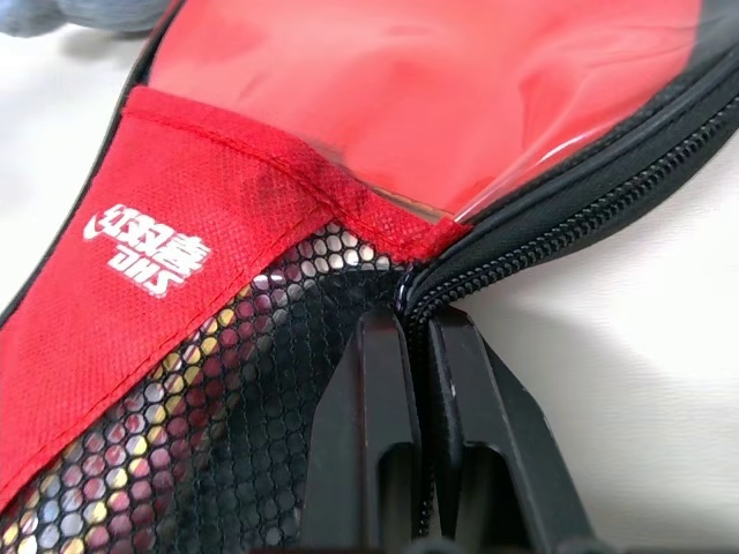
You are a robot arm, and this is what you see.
As far as I can tell, the surface at (357, 433) is 6.2 cm from the camera.
As far as I can tell, the surface at (637, 447) is 8.4 cm from the camera.
As far as I can tell, the surface at (231, 332) is 9.6 cm from the camera.
As far as I can tell, the surface at (106, 455) is 9.2 cm from the camera.
As far as I can tell, the surface at (222, 405) is 9.2 cm from the camera.
As far as I can tell, the surface at (460, 216) is 9.0 cm from the camera.
Along the camera's viewing axis, the surface at (438, 296) is 8.2 cm out.
